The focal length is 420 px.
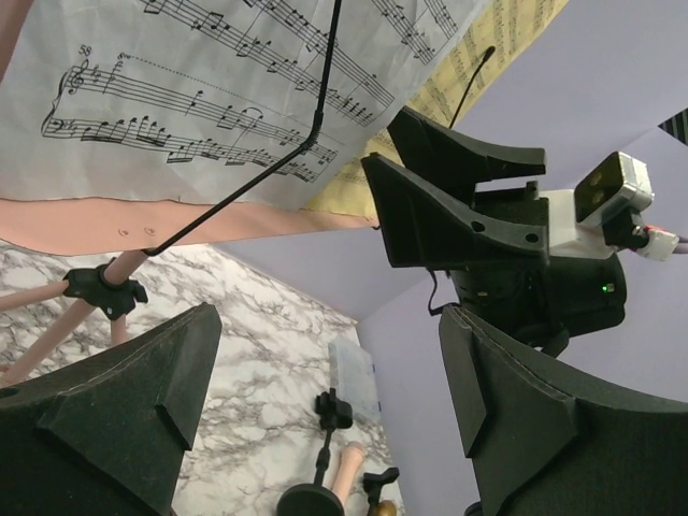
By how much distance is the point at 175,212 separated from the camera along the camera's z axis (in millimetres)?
211

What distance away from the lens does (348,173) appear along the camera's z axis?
0.356 meters

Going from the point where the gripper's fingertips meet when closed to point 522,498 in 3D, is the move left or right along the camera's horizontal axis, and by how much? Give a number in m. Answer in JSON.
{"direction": "right", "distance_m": 0.042}

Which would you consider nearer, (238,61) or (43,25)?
(43,25)

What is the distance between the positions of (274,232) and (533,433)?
0.721 ft

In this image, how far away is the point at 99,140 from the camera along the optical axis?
0.158 m

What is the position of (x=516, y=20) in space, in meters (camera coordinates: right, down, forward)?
(0.143, -0.204, 0.352)

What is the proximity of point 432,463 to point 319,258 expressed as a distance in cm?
57.0

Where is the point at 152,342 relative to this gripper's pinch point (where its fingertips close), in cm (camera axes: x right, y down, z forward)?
(-4.2, 0.1, -4.5)

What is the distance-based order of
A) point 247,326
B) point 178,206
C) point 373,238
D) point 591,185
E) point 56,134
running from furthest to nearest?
point 373,238 → point 247,326 → point 591,185 → point 178,206 → point 56,134

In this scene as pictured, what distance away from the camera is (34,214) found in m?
0.151

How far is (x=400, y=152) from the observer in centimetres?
31.5

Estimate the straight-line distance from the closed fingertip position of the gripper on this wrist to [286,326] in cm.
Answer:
88.6

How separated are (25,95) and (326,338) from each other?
3.384 feet

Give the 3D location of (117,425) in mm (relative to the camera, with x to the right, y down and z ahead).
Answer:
(-46, 32, 84)

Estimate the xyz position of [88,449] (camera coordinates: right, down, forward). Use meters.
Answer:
(-0.046, 0.033, 0.075)

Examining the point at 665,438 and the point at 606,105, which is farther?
the point at 606,105

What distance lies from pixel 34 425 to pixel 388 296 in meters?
1.235

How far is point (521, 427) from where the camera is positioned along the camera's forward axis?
0.275ft

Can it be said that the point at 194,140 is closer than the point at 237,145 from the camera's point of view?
Yes

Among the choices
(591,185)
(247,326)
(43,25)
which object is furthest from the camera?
(247,326)

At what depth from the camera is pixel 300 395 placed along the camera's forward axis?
0.908 meters

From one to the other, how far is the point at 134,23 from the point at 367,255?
995 millimetres

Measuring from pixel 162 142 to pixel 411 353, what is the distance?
1069 millimetres

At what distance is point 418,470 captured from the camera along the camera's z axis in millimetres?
1013

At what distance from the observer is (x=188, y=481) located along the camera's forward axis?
0.605m

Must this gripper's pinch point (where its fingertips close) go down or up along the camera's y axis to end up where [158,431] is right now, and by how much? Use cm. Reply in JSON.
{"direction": "down", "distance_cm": 2.2}
